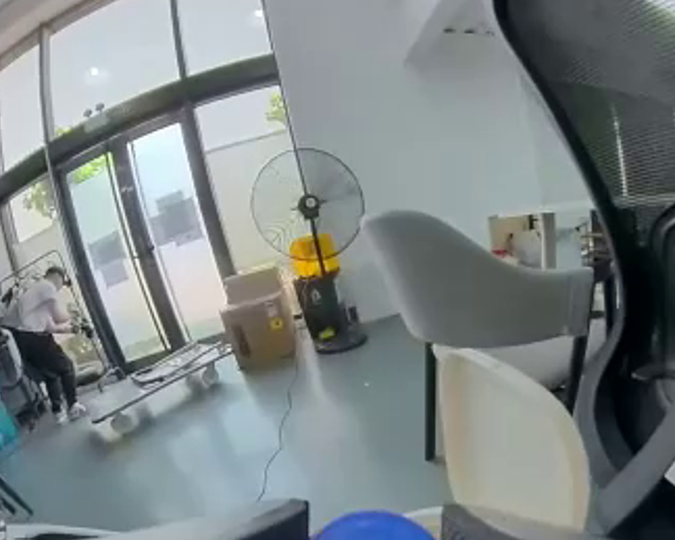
estimated depth of point 121,397: 6.1 feet
point 330,238 vs point 544,382 nearer: point 544,382
front-most of point 621,355, point 484,174: point 621,355
measured depth of point 521,240: 9.6 feet
lens-to-point 453,207 distance: 10.1 feet
